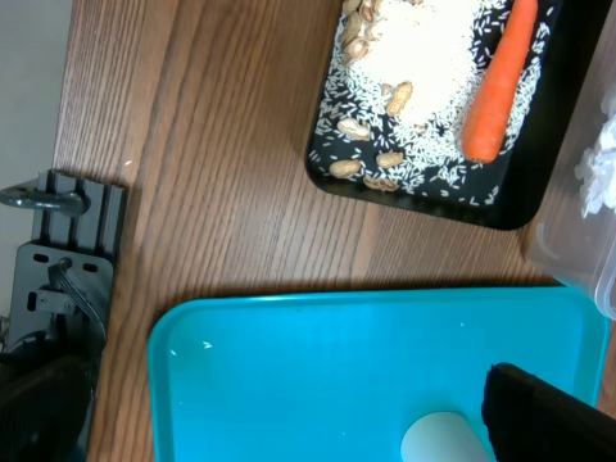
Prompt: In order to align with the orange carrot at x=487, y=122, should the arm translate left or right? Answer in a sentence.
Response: Horizontally, the orange carrot at x=487, y=122 is offset from the gripper to the right.

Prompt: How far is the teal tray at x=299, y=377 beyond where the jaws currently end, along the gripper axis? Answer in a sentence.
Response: The approach-axis offset between the TCP and the teal tray at x=299, y=377 is 0.208 metres.

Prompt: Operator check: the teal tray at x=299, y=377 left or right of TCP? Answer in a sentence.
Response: To grasp the teal tray at x=299, y=377, the jaws have to slide right.

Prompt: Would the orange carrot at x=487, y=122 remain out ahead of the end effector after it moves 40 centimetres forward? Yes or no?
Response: No.

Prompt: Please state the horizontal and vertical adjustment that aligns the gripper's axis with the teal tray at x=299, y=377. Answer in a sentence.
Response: It's 0.011 metres right and 0.211 metres down in the gripper's frame.

